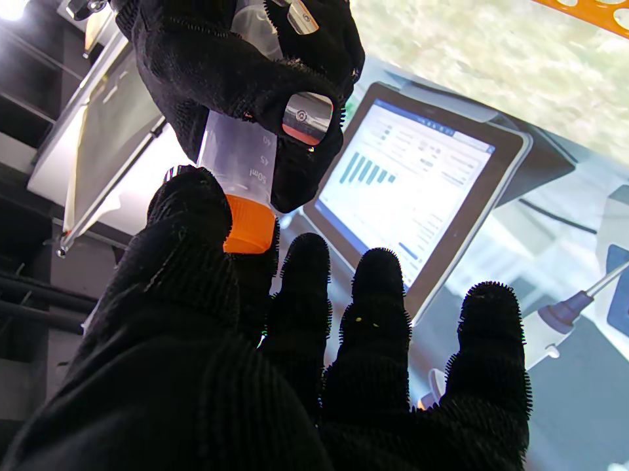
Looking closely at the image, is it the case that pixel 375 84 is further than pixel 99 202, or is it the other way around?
pixel 99 202

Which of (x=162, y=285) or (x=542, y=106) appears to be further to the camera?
(x=542, y=106)

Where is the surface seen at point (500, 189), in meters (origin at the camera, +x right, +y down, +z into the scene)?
(0.312, -0.079, 0.650)

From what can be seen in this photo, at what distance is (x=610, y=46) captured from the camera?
31.2 cm

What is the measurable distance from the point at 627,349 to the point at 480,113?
45.5 cm

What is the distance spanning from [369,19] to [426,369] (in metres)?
0.590

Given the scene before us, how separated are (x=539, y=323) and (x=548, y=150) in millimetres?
290

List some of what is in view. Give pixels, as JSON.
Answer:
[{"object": "test tube", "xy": [239, 157]}]

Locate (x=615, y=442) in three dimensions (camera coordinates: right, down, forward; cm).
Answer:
(34.6, 24.1, 45.3)

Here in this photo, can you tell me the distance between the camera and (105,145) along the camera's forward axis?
1.553 m

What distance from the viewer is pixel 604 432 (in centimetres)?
46.1

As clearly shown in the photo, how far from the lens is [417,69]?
65.8 centimetres

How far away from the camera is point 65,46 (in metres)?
4.114

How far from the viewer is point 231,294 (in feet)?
0.256

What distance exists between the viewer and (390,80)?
2.938 ft

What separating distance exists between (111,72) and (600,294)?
2.572 meters

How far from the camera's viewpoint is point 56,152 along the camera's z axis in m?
2.806

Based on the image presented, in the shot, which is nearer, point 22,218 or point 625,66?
point 625,66
